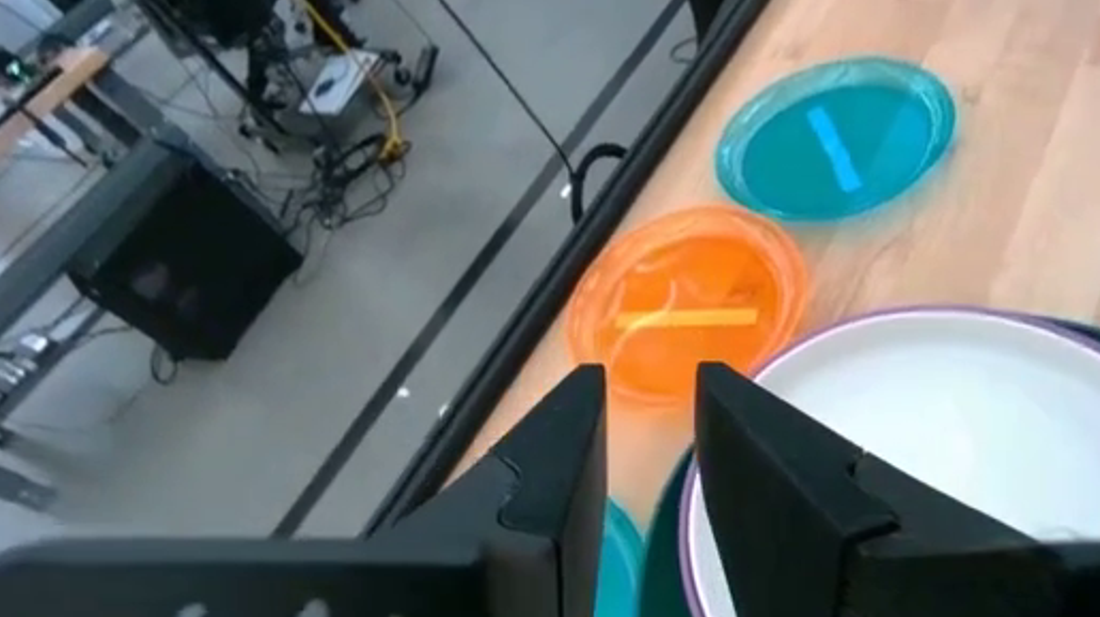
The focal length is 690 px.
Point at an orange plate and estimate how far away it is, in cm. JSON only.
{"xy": [693, 291], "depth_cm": 46.2}
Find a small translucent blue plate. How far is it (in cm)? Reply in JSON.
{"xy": [622, 543], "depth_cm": 36.5}
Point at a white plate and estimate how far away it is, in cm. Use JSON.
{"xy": [972, 393], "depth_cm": 29.7}
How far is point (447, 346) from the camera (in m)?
1.92
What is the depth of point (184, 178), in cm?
215.7
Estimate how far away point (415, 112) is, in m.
2.90
